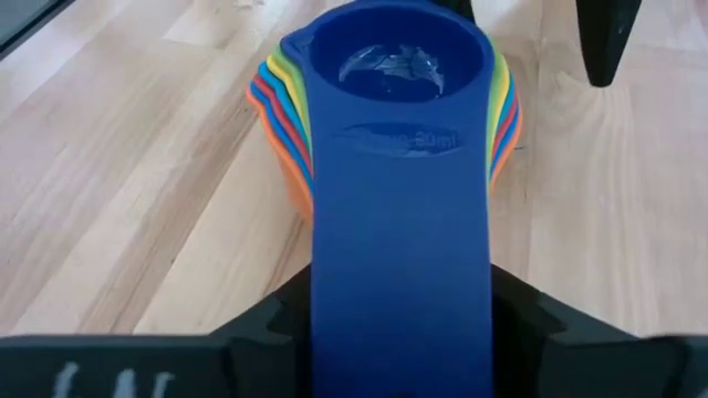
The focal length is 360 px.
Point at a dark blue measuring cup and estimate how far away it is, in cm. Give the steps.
Location: (389, 211)
Edge pixels: (314, 199), (486, 199)
Size in pixels = 486 - 314 = 172 px
True size ≈ 3.6 cm
Distance from the camera = focal length * true size / size in pixels = 360 * 3.6 / 172 = 7.5 cm
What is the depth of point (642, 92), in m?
0.185
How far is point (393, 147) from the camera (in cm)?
7.8
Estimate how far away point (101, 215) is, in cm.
16.2
